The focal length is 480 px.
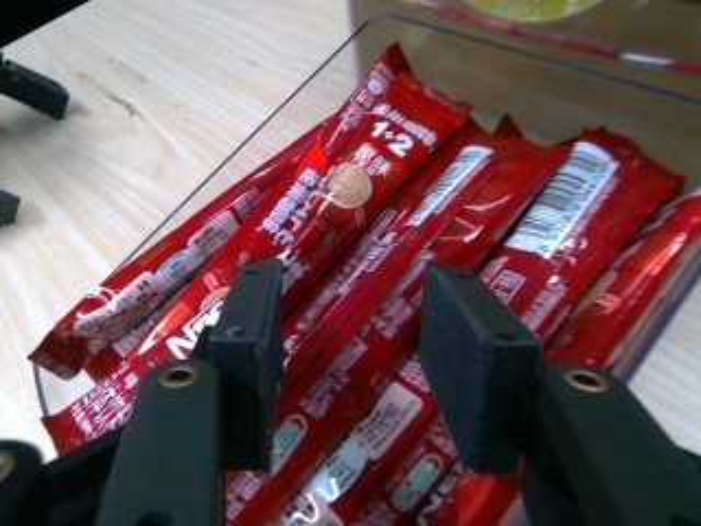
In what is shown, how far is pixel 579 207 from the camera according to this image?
0.118 meters

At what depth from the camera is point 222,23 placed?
0.354 metres

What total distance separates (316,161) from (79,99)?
0.262 meters

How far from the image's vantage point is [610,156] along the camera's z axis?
0.124m

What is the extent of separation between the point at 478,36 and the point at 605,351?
93 mm

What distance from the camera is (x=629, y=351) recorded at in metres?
0.105

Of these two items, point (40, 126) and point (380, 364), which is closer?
point (380, 364)

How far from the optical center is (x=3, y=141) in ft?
0.980

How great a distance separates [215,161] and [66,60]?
7.97 inches

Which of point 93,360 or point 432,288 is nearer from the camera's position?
point 432,288

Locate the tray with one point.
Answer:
(180, 215)

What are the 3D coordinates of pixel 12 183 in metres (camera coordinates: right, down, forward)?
(-0.207, -0.049, 0.272)

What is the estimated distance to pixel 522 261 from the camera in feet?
0.379

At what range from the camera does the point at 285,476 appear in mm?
97

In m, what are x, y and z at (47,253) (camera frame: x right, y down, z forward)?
(-0.158, -0.005, 0.234)

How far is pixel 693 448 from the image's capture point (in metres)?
0.157

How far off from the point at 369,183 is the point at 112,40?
0.337 m

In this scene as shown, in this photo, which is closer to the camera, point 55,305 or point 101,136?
point 55,305
